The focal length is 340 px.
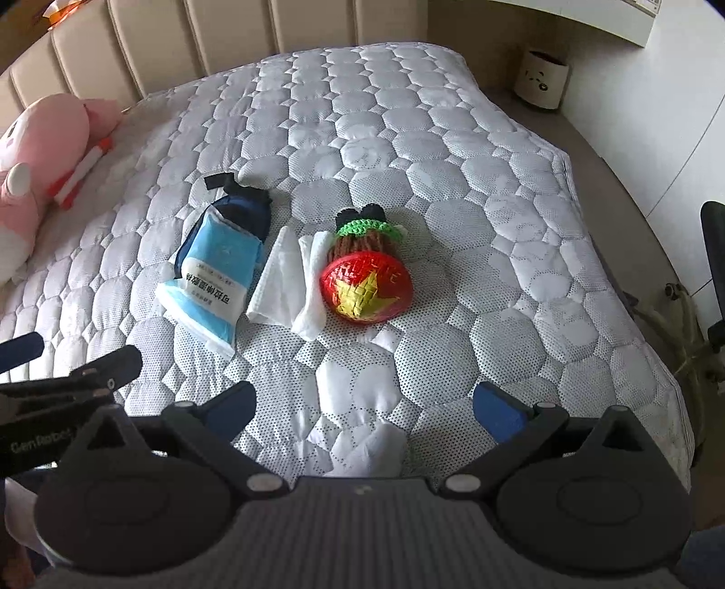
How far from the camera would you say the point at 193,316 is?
0.907ft

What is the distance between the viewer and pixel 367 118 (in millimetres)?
448

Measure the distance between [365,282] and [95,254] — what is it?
0.41 metres

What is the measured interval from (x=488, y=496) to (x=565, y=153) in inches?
20.50

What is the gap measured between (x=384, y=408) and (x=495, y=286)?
0.529 feet

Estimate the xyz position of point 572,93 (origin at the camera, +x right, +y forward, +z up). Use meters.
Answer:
(1.002, 1.144, 1.022)

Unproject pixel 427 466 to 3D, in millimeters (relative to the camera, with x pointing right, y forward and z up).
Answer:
(53, 250, -131)

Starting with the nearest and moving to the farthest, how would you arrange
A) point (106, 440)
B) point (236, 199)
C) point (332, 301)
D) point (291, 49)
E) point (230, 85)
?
point (106, 440) → point (332, 301) → point (236, 199) → point (230, 85) → point (291, 49)

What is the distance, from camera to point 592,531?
0.04m

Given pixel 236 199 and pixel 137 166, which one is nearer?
pixel 236 199

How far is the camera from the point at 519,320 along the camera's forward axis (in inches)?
11.82

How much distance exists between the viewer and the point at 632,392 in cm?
25.4

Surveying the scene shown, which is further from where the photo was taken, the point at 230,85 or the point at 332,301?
the point at 230,85

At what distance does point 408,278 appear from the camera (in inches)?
10.76

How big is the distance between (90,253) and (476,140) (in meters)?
0.58

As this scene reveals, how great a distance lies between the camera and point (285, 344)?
30.2 centimetres

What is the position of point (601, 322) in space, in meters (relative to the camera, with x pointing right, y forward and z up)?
(0.252, 0.292, -0.018)

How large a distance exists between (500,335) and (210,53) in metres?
0.83

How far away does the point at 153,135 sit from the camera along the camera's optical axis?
485 millimetres

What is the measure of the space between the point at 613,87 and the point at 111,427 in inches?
65.44

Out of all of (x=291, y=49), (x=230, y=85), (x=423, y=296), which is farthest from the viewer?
(x=291, y=49)

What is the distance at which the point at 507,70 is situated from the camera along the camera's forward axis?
123.3cm

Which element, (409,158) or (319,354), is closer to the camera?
(319,354)
